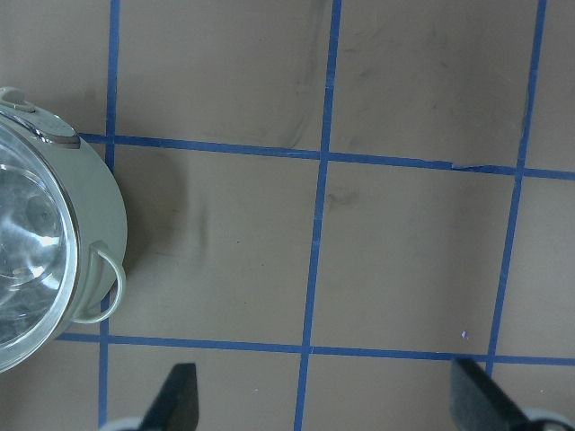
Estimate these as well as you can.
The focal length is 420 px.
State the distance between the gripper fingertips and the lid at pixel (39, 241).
39.9 cm

